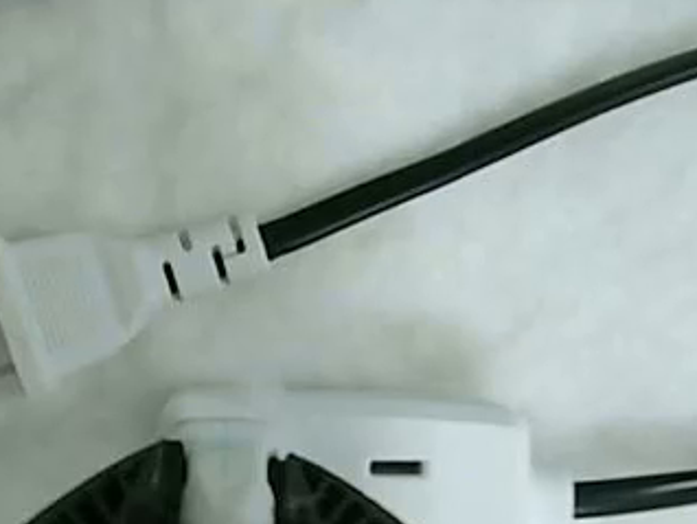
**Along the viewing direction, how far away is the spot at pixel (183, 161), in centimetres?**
That's 14.9 cm.

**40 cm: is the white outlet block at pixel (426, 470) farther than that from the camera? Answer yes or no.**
No

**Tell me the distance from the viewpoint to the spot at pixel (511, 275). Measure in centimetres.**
15.4 cm, roughly.

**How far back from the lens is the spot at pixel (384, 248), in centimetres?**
Somewhere near 15.2 cm.

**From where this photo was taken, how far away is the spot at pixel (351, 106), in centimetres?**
The depth is 15.2 cm.

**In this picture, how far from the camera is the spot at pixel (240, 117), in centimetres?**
Roughly 15.0 cm from the viewpoint.

